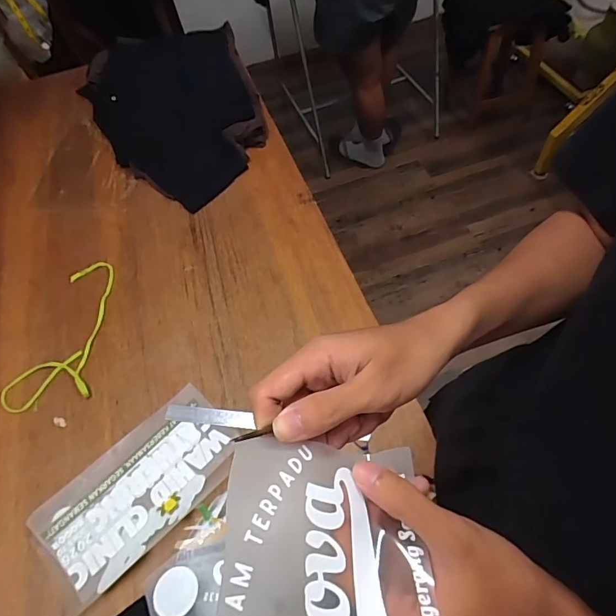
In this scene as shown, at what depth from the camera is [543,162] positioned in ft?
5.98

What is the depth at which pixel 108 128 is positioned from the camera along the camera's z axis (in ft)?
3.64

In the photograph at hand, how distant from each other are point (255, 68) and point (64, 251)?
6.884ft

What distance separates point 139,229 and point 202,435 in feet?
1.55

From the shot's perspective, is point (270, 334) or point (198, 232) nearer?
point (270, 334)

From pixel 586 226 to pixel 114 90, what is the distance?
44.70 inches

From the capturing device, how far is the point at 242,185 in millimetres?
982

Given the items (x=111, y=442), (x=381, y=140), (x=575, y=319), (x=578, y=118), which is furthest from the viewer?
(x=381, y=140)

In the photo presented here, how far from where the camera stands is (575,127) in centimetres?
169.3

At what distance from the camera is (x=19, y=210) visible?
1033mm

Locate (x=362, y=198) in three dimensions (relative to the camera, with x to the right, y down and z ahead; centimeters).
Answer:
(25.1, -50.4, 195.5)

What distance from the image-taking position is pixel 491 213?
6.183 ft

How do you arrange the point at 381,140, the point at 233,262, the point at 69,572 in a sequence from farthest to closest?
the point at 381,140
the point at 233,262
the point at 69,572

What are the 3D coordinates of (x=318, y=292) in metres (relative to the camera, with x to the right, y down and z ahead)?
(0.024, -0.032, 0.829)

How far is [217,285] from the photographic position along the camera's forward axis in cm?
85.4

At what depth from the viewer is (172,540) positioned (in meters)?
0.63

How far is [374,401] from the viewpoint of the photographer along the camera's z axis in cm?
24.0

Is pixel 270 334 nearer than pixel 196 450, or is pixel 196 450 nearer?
pixel 196 450

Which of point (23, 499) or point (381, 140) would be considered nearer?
point (23, 499)

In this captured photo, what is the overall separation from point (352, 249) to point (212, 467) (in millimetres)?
1283

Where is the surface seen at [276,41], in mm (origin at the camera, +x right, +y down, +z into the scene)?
(-163, -1463, 2356)

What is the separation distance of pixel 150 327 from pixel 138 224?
10.26 inches

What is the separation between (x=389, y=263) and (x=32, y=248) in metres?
1.23
